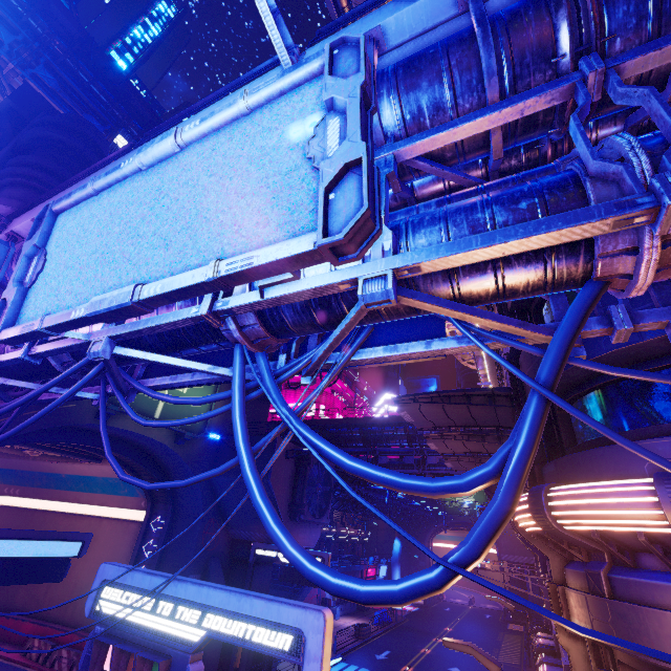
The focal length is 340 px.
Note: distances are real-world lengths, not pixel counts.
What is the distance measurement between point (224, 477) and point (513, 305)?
20.3 metres

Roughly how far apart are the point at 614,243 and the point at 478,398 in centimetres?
904

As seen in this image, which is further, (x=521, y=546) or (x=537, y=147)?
(x=521, y=546)

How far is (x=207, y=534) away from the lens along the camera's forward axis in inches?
862

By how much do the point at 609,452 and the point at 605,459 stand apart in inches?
6.2

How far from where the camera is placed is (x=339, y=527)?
52906 millimetres

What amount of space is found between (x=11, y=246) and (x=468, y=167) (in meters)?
10.4

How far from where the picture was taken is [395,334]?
5.95 m

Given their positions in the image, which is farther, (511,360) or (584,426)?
(511,360)

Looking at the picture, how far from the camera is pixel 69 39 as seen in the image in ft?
100

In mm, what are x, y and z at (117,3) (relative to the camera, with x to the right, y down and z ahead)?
(-46566, -71027, 71812)

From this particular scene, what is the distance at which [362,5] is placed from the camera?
6422mm

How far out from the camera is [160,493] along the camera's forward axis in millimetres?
23422

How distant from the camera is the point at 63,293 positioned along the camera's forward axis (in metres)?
5.59

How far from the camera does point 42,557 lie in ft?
41.6

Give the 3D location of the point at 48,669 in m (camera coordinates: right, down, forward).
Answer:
(-16.51, 19.22, 19.31)

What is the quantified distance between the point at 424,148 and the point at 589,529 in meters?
6.93

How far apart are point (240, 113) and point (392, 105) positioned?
7.24ft

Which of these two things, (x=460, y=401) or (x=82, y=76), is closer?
(x=460, y=401)

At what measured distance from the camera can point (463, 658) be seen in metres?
29.2

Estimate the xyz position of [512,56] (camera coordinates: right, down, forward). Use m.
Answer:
(2.22, -3.51, 4.21)

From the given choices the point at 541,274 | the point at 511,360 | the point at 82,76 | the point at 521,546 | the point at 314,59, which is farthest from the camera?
the point at 82,76

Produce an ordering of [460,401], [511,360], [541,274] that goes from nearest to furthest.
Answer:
[541,274] < [511,360] < [460,401]
